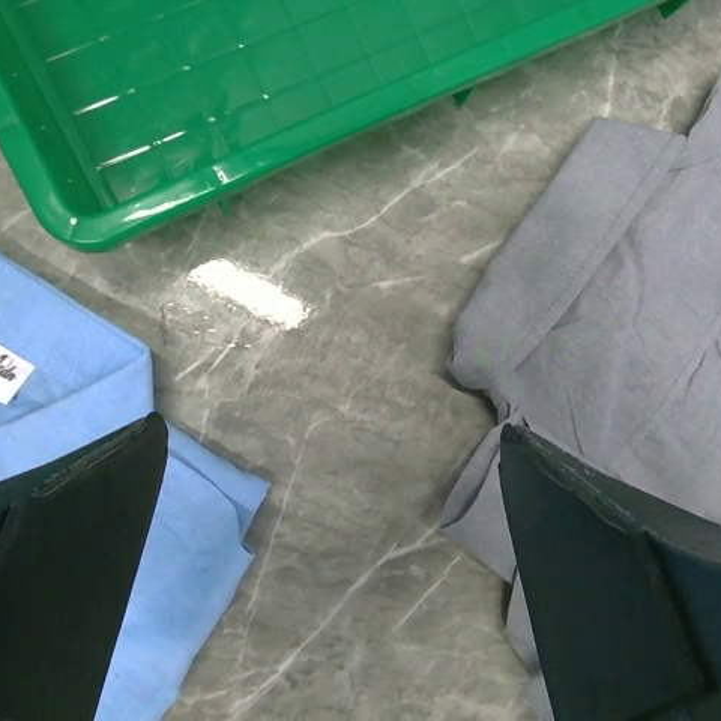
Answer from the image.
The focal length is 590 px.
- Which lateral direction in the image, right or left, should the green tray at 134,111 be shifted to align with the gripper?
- right
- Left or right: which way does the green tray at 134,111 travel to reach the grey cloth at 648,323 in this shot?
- right
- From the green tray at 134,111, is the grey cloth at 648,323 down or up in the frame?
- down
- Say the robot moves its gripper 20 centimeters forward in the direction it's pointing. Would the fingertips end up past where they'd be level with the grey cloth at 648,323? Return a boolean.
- true
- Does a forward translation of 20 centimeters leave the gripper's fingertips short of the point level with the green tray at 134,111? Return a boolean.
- false
